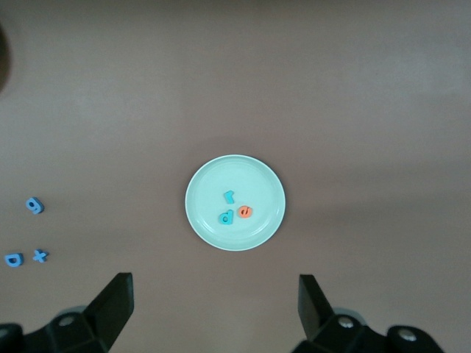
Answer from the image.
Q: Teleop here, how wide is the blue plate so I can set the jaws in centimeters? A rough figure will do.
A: About 20 centimeters across.
